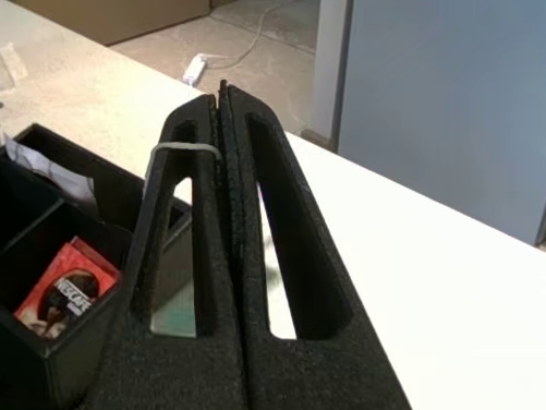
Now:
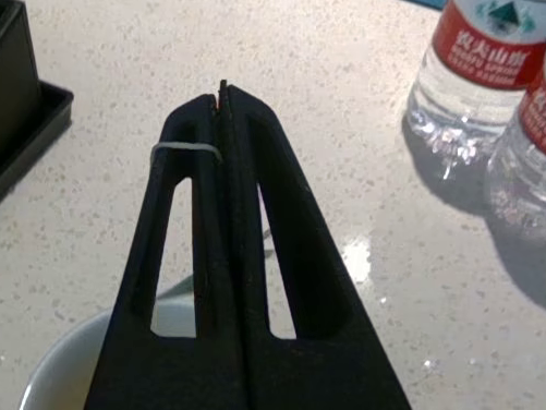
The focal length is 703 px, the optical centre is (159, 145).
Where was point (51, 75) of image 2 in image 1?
hidden
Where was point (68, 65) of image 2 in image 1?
hidden
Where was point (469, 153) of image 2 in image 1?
out of view
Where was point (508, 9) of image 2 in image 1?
out of view
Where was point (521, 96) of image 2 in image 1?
out of view
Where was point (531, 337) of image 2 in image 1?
out of view
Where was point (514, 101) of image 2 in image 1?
out of view
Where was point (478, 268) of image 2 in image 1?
out of view
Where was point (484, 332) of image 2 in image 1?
out of view
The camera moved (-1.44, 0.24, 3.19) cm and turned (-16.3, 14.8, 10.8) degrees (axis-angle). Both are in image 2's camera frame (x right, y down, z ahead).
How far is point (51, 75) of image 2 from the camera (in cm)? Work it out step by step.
Same point in image 1: hidden, so can't triangulate
Depth: about 46.5 cm
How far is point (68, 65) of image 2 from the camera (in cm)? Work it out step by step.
Same point in image 1: hidden, so can't triangulate
Depth: about 47.1 cm
